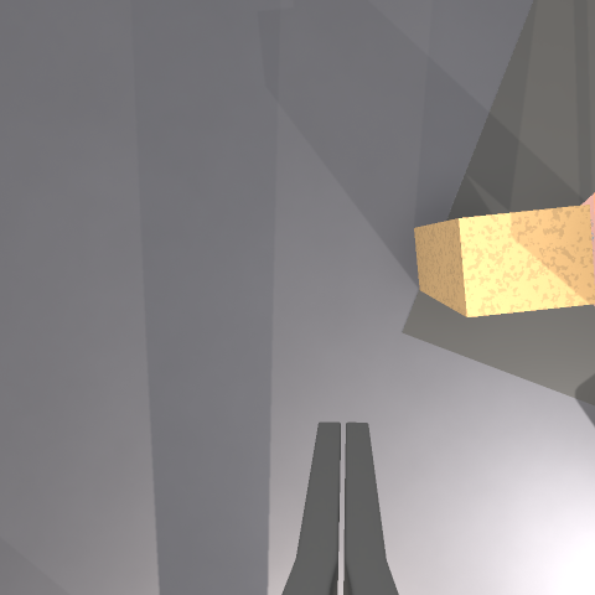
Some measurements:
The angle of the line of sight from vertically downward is 7 degrees.
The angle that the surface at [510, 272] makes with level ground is 0 degrees.
